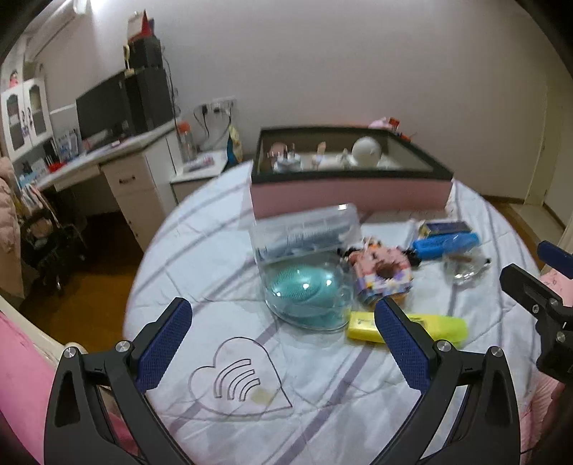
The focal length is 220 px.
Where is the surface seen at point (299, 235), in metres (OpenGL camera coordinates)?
(0.014, 0.000, -0.175)

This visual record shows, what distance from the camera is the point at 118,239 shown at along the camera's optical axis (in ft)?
4.665

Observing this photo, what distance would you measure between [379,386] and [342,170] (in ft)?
0.694

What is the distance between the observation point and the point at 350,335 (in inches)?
5.48

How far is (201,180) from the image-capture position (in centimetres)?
107.2

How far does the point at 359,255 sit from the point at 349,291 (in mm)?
35

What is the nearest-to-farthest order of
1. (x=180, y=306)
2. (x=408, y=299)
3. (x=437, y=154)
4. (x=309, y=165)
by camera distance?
(x=180, y=306)
(x=408, y=299)
(x=309, y=165)
(x=437, y=154)

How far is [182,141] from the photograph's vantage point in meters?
1.155

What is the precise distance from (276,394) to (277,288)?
0.076 meters

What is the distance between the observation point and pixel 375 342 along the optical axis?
0.136m

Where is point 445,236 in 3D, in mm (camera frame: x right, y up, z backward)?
(188, -1, -201)

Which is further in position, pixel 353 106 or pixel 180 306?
pixel 353 106

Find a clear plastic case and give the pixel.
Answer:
[304,233]

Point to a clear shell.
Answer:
(304, 290)

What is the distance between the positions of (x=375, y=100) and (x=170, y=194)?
1379 millimetres

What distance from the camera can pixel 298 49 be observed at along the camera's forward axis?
94.4cm

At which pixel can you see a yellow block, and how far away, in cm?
(361,326), 13.9 cm

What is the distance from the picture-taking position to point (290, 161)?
258 mm

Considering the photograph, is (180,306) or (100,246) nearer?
(180,306)

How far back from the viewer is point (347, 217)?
0.177 meters

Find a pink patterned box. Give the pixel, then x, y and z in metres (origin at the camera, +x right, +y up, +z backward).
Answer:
(383, 272), at (0.083, -0.030, -0.164)
